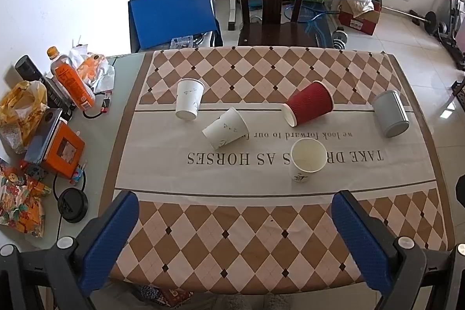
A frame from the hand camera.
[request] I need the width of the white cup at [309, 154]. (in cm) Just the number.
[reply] 7.4
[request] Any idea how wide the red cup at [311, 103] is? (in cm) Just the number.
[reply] 7.3
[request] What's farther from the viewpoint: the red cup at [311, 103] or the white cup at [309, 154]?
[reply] red cup
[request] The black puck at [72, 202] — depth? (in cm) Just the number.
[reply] 46.9
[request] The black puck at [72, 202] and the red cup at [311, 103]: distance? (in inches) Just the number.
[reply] 24.8
